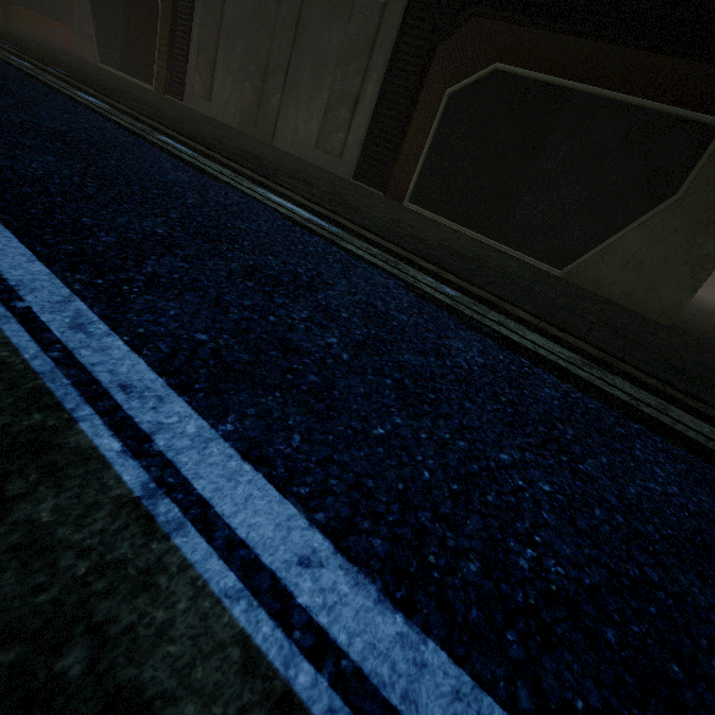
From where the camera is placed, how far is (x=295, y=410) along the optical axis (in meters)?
1.56

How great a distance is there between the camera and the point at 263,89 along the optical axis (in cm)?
1147

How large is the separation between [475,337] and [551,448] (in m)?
1.27

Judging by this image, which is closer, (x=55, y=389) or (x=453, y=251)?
(x=55, y=389)

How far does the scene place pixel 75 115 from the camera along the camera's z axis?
529 centimetres

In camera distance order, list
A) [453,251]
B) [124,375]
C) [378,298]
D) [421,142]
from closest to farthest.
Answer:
[124,375], [378,298], [453,251], [421,142]

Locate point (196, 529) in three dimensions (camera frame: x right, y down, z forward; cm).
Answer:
(-41, 44, 102)

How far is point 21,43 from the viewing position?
12011 mm

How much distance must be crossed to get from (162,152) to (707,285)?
47.1 meters

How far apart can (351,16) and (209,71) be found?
558 cm

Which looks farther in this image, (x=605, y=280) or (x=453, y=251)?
(x=605, y=280)

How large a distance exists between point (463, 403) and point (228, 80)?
47.0 ft

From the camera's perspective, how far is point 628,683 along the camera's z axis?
105cm

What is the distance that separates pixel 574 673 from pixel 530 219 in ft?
28.9

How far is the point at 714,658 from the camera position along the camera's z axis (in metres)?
1.22

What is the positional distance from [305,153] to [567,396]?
10.9 meters

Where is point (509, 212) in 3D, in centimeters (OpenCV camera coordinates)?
(335, -318, 854)

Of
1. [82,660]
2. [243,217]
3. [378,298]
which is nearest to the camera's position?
[82,660]

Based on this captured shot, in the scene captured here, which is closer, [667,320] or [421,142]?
[667,320]

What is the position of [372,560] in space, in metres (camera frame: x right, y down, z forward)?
(0.04, 0.57, 1.11)

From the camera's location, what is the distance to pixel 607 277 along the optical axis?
7.73m

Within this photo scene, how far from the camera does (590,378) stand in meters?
3.18

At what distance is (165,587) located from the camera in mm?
881
